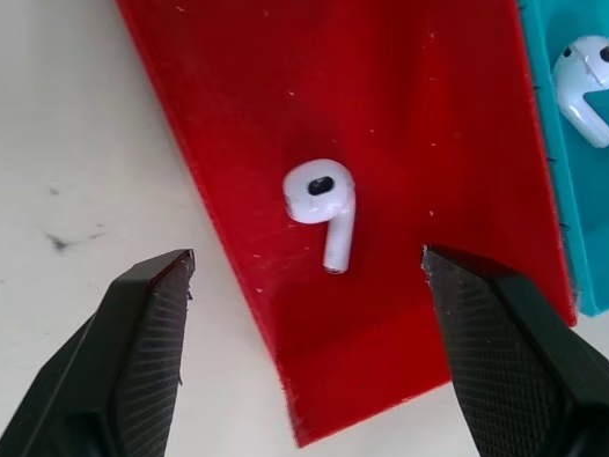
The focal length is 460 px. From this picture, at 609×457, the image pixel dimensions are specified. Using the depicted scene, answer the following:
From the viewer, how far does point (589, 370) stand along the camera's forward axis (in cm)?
6.3

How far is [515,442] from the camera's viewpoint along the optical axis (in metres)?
0.070

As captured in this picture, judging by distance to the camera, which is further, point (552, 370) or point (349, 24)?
point (349, 24)

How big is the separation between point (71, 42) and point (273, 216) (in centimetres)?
8.2

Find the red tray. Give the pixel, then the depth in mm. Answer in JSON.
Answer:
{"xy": [408, 154], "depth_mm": 160}

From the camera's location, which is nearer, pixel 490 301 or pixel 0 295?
pixel 490 301

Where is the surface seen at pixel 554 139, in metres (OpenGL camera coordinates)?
(0.074, 0.027, -0.139)

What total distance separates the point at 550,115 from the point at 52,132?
0.496 feet

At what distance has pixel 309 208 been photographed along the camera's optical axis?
142 mm

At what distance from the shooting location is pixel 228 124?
14.3cm

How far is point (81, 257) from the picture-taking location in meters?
0.149

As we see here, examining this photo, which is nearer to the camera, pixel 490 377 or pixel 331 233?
pixel 490 377

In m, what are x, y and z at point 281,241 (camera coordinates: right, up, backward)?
(-0.008, -0.004, -0.154)

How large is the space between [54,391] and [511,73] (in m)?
0.133

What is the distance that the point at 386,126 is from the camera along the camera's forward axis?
157 millimetres

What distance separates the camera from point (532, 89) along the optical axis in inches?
5.02

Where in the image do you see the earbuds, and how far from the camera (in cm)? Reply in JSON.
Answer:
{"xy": [322, 205], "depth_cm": 14.1}

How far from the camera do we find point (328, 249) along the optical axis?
6.01 inches
